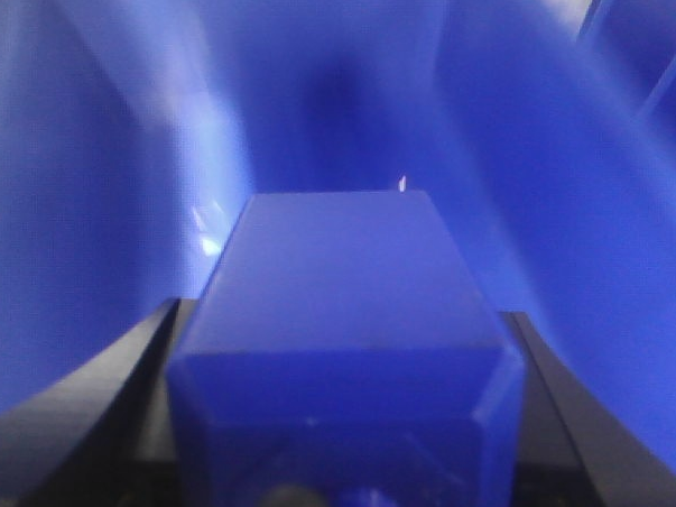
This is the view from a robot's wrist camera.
**Looking at this photo, what's the depth of the point at <30, 287> (inches)? Leave out the unit.**
11.2

**Give the depth of the point at <547, 359> relative to the camera. Use inches. Leave out the unit.**
3.7

**Which sits in front relative to the camera, the point at <205, 304> or the point at <53, 288>?**
point at <205, 304>

**Which sits further from the lens, the point at <142, 275> or the point at <558, 423>?**
point at <142, 275>

**Under 7.7 inches from the camera, the point at <537, 264>? Return a boolean.**
False

**What distance separates the point at <205, 304> from the point at <558, 423> (inches)? Leave out the unit.**
2.1

